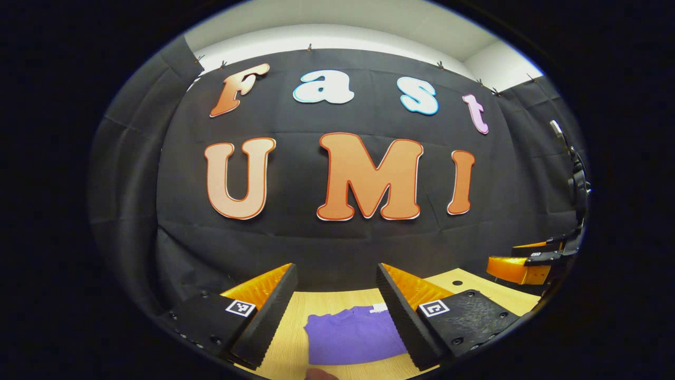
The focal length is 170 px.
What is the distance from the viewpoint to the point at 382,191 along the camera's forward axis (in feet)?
1.83

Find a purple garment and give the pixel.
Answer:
[350,335]

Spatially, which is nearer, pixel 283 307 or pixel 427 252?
pixel 283 307

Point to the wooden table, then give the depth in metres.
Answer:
(316, 303), 0.546 metres

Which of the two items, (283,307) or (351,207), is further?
(351,207)

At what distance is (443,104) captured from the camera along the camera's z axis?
58.8cm

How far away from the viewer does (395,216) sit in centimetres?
56.6

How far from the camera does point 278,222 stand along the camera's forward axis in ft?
1.80

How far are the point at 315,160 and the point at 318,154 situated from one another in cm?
2.7

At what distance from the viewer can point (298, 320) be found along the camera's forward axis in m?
0.42

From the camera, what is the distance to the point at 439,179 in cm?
58.6

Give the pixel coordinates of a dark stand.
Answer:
[577, 179]

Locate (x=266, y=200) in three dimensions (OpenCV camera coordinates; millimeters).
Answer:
(-240, 23, 542)

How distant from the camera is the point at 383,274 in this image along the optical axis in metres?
0.11

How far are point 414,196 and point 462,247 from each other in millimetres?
449

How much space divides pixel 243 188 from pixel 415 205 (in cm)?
62.8

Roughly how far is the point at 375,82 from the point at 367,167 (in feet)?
1.46

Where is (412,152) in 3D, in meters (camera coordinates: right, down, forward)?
(0.282, -0.175, 0.566)

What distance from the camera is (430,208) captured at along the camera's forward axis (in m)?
0.59
